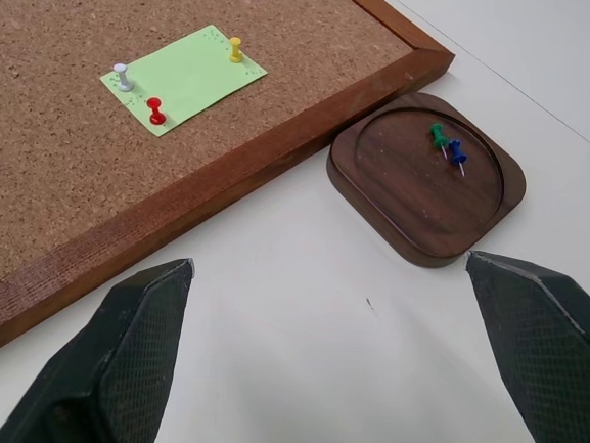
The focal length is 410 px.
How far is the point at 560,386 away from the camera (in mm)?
69

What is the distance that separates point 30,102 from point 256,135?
0.373ft

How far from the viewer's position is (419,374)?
172mm

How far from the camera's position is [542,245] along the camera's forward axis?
209 mm

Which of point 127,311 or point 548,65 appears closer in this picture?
point 127,311

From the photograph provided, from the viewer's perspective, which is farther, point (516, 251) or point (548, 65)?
point (548, 65)

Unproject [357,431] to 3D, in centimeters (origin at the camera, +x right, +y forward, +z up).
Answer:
(2.5, 15.9, -8.4)

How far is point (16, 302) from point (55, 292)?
0.046 ft

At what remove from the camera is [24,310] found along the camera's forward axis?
0.151 meters

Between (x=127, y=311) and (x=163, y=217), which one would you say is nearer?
(x=127, y=311)

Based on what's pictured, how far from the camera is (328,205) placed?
207 millimetres

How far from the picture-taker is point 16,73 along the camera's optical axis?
0.207m

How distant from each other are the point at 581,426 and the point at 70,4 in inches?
11.71

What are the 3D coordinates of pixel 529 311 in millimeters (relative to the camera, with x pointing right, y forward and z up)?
(46, 78, -18)

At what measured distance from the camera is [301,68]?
236 millimetres

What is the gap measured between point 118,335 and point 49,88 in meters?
0.192

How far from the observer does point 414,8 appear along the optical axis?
29.4cm

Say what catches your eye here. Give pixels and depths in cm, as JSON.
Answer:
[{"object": "blue pin", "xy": [458, 152], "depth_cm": 21.6}, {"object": "white pin", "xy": [123, 77], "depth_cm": 20.5}, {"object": "tray", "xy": [380, 180], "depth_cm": 20.6}, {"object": "yellow pin", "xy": [235, 48], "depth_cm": 22.5}, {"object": "green note", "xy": [184, 77], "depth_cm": 22.0}, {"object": "red pin", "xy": [155, 111], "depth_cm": 19.7}]
